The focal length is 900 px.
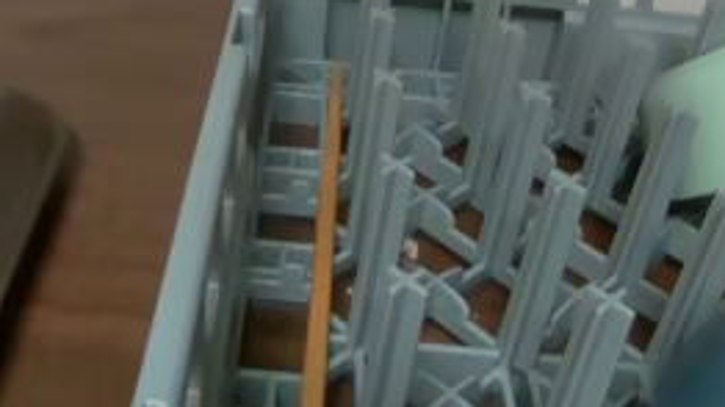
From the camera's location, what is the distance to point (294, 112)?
1.465 feet

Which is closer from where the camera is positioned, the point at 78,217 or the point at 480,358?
the point at 480,358

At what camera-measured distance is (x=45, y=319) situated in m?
0.33

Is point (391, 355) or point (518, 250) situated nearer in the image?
point (391, 355)

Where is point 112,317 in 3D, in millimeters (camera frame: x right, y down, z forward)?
(-93, 42, 334)

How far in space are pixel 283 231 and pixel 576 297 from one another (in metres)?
0.12

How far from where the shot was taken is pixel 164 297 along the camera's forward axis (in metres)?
0.20

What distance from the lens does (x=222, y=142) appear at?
25.8 cm

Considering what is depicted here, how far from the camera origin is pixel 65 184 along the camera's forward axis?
0.39 meters

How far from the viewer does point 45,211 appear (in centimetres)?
37.6

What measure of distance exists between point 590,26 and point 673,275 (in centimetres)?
12.2

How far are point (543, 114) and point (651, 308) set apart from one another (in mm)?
96

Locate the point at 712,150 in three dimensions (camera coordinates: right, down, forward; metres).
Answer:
(0.130, -0.020, 0.345)

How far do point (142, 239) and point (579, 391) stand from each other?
0.635 feet

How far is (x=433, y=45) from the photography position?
1.576 ft

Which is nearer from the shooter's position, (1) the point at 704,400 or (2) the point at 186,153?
(1) the point at 704,400

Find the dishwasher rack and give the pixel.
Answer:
[211,333]

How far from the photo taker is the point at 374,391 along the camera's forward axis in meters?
0.25
